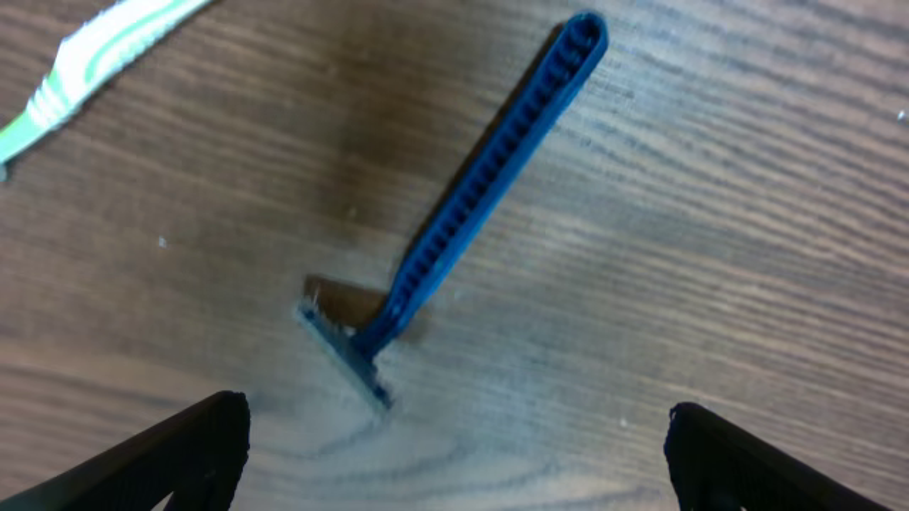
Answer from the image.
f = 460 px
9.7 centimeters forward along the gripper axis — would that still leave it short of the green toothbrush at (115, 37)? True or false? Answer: false
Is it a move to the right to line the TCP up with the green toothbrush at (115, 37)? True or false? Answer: false
